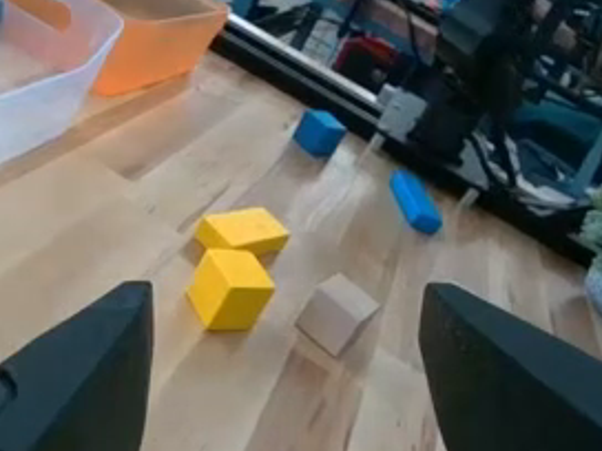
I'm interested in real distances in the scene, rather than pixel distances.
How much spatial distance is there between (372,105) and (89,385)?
749mm

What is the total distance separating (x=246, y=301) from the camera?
368 mm

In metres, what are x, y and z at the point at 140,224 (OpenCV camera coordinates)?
(-0.095, -0.001, 0.414)

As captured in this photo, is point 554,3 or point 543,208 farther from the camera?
point 543,208

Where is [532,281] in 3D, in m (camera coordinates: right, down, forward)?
(0.199, 0.048, 0.648)

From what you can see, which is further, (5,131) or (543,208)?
(543,208)

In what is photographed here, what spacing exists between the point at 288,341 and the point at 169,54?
0.970 ft

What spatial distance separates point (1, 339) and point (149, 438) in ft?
0.244

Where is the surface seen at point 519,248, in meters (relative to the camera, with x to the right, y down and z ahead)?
(0.203, 0.021, 0.699)

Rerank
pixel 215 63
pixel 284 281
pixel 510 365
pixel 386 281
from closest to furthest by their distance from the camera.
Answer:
1. pixel 510 365
2. pixel 284 281
3. pixel 386 281
4. pixel 215 63

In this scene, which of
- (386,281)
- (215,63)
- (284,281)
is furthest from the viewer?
(215,63)

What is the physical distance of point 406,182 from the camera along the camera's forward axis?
2.165 ft

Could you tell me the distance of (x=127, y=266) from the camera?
37.6cm

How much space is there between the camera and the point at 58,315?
0.320 metres

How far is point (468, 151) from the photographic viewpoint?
776 mm

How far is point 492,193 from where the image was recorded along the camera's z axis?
0.744m

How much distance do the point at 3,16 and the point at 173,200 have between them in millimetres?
199

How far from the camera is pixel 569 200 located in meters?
0.771

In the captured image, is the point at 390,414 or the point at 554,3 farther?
the point at 554,3

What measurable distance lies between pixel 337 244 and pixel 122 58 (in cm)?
20.7

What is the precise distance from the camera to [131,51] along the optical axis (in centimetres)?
51.6

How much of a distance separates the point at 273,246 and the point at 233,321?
3.58 inches

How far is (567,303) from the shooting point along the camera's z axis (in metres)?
0.643
